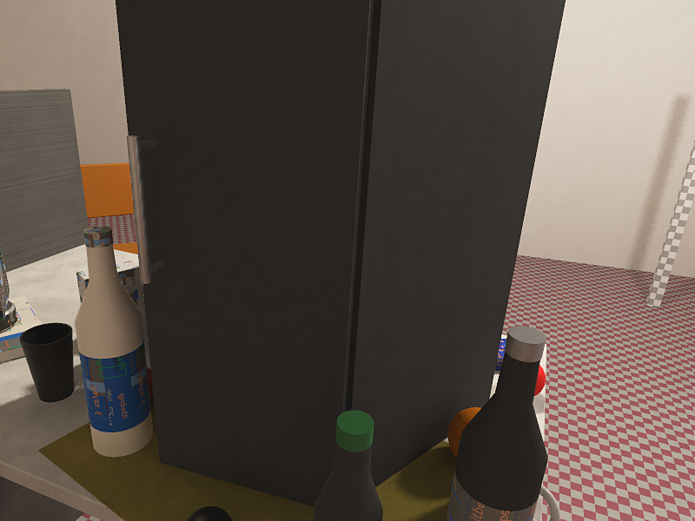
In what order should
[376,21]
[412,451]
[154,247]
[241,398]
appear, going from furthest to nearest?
[412,451]
[241,398]
[154,247]
[376,21]

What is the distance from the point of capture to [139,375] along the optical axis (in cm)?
65.2

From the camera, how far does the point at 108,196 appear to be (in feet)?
7.717

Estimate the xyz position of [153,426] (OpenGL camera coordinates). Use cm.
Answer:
(-27.7, -23.7, -72.6)

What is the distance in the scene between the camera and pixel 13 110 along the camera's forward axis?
1134 mm

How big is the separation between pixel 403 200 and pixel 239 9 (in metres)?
0.227

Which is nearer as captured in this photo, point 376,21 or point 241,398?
point 376,21

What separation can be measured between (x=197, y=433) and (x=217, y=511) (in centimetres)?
11.1

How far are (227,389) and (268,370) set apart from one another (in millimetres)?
65

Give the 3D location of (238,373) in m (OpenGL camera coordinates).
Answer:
(-0.123, -0.128, -0.572)

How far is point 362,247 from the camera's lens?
49.0 centimetres

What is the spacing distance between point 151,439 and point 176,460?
0.245 ft

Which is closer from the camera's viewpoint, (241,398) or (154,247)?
(154,247)

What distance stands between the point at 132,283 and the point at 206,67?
499 millimetres

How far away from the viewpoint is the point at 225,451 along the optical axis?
2.030 ft

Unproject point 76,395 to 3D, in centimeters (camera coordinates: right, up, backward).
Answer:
(-41.9, -20.8, -78.4)

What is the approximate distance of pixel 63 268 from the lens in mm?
1226

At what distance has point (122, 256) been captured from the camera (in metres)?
1.320

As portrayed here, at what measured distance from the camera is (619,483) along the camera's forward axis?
1.817 meters

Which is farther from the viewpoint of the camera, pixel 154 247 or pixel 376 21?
pixel 154 247

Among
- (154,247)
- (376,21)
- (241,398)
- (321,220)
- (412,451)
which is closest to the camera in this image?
(376,21)

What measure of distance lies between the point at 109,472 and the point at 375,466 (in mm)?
336

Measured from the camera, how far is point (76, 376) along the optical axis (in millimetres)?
830
